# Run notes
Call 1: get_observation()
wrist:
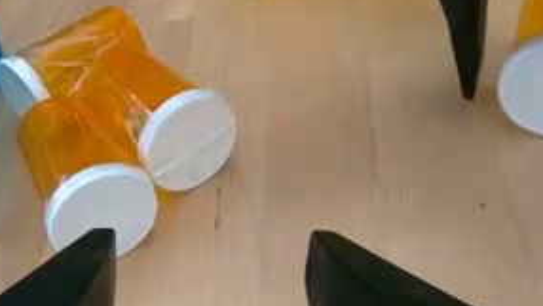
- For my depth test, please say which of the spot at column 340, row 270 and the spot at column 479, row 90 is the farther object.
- The spot at column 479, row 90
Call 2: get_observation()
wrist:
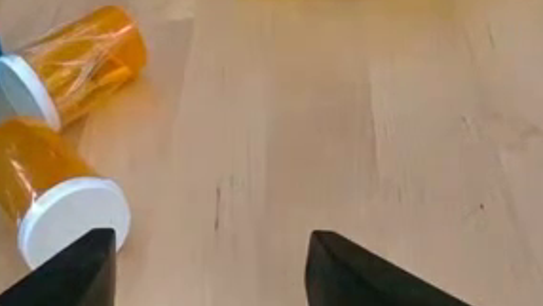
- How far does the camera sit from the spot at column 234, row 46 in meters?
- 0.340 m
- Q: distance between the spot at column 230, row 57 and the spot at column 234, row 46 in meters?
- 0.010 m
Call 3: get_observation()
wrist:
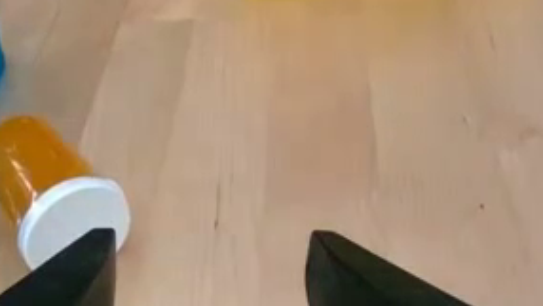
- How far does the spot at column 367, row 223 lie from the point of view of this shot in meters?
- 0.252 m
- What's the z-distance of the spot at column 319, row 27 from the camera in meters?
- 0.344 m
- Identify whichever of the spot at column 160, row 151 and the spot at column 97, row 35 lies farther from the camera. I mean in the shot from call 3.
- The spot at column 97, row 35
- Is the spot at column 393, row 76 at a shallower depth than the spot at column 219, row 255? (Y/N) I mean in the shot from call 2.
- N
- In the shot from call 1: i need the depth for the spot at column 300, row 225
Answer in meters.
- 0.254 m
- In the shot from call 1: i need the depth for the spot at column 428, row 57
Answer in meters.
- 0.316 m
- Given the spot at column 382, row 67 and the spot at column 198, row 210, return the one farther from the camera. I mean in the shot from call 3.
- The spot at column 382, row 67
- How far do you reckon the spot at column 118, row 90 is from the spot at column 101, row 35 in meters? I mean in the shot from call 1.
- 0.045 m
